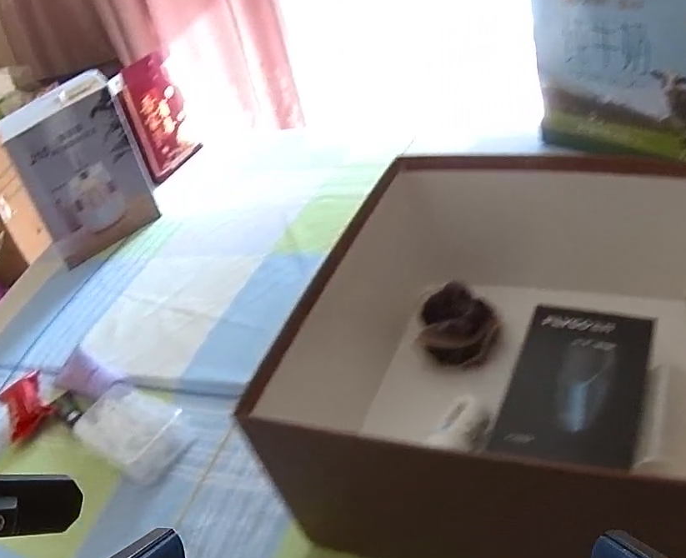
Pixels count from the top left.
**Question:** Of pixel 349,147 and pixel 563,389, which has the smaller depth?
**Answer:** pixel 563,389

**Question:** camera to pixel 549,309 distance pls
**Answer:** 38.6 cm

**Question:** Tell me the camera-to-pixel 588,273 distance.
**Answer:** 44.1 cm

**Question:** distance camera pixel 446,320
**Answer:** 42.7 cm

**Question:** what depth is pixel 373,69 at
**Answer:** 180.6 cm

